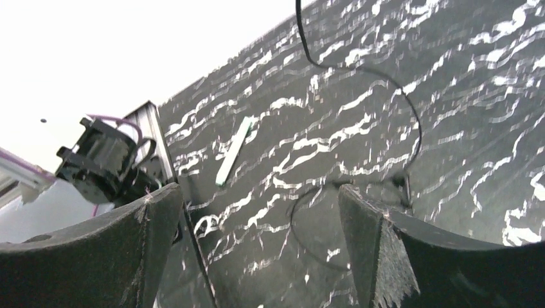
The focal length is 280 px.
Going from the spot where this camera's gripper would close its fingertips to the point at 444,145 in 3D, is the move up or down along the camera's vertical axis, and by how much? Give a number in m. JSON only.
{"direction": "up", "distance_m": 0.030}

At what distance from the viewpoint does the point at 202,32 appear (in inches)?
24.00

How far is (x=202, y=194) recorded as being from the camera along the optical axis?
0.41 metres

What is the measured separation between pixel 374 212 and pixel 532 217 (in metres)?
0.23

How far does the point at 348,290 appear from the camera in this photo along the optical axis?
25.5 centimetres

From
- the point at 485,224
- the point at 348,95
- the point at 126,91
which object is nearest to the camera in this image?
the point at 485,224

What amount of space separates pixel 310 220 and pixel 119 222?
0.814 feet

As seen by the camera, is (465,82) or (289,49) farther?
(289,49)

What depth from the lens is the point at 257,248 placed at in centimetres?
31.9

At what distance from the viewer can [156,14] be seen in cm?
55.3

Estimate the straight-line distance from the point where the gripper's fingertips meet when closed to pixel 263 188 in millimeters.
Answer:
221

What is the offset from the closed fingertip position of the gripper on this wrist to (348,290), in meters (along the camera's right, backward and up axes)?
(0.077, -0.107, -0.106)

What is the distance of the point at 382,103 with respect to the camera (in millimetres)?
378

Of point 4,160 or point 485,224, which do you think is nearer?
point 485,224

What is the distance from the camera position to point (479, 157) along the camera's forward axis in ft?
0.93

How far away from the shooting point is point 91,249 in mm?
74

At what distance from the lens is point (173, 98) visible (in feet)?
2.06

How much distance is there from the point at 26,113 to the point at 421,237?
0.39 m

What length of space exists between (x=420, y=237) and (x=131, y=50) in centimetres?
64.2

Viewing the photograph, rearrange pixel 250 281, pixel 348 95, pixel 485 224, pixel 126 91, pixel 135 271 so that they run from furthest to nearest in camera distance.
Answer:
pixel 126 91
pixel 348 95
pixel 250 281
pixel 485 224
pixel 135 271

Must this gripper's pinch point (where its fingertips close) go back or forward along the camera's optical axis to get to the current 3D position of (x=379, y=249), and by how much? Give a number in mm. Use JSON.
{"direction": "back", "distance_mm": 55}

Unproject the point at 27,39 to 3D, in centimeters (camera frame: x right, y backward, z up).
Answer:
(-43.5, -48.9, 20.8)

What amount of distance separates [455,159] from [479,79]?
4.97 inches

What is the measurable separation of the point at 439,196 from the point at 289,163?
178 mm

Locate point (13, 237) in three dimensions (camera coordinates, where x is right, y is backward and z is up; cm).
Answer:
(-50.6, -53.9, -15.7)

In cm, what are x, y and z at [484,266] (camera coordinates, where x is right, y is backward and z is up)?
(3.7, -4.9, -1.9)

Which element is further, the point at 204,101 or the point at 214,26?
the point at 214,26
